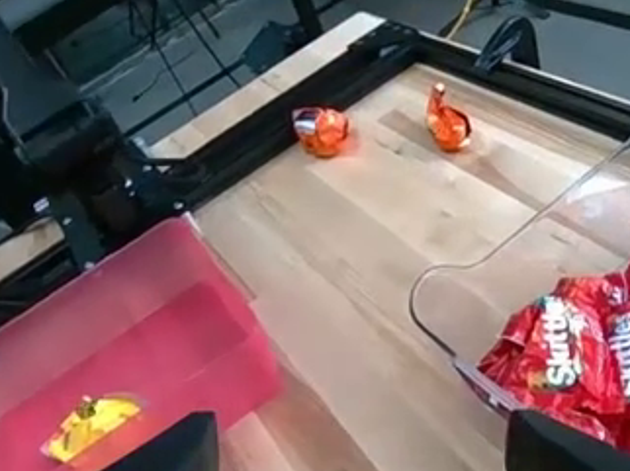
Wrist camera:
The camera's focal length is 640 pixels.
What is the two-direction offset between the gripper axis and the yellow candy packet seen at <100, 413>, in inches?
You'd move 6.8 in left and 6.9 in down.
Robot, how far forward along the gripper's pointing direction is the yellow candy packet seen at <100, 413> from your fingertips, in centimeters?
Looks like 33.2 cm.
